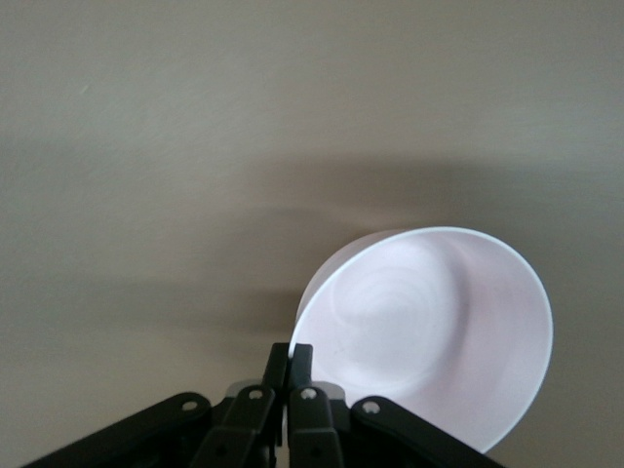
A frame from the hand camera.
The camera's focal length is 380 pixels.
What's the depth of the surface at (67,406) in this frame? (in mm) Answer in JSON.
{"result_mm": 246}

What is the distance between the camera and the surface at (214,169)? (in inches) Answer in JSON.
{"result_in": 8.5}

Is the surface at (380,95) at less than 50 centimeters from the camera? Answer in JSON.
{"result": true}

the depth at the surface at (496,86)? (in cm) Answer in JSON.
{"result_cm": 21.0}

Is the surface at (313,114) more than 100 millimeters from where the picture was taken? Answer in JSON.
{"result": true}

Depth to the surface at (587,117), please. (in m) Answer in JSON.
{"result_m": 0.214}

